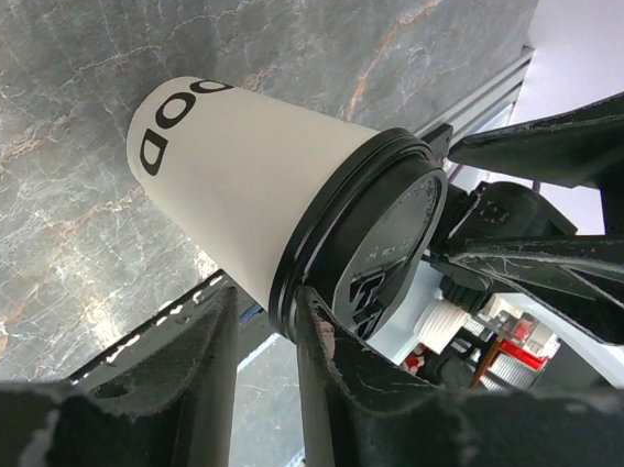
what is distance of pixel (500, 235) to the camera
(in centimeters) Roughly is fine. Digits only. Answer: 38
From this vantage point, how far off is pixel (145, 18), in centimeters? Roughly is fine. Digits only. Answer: 19
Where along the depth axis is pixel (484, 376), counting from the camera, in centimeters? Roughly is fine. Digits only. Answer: 380
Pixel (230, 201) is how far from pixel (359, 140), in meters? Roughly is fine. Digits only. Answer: 0.05
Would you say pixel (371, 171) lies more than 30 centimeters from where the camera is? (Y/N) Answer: N
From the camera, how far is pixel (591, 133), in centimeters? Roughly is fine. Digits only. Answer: 18
